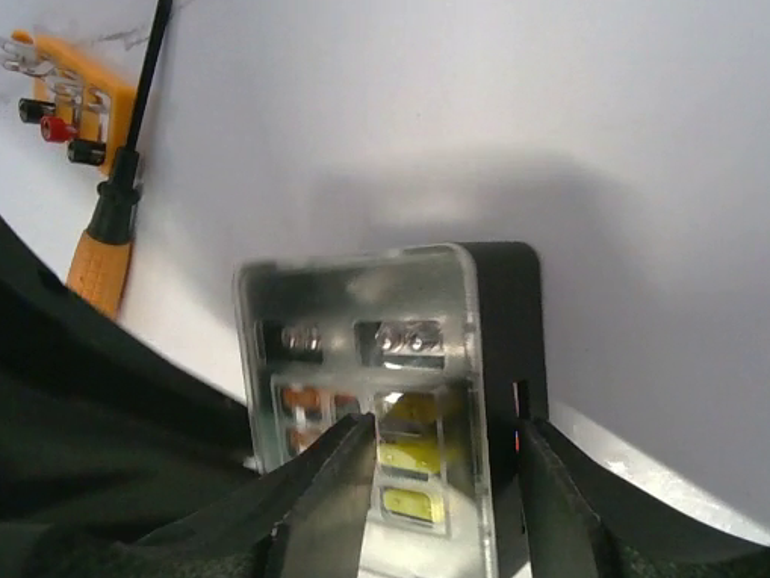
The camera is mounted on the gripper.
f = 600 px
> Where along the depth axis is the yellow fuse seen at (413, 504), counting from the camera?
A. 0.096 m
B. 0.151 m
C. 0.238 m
B.
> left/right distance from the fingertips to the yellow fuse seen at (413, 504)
Left 0.005 m.
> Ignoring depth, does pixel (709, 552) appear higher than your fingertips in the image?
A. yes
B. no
B.
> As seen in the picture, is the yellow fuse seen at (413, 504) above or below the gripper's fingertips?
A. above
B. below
B.
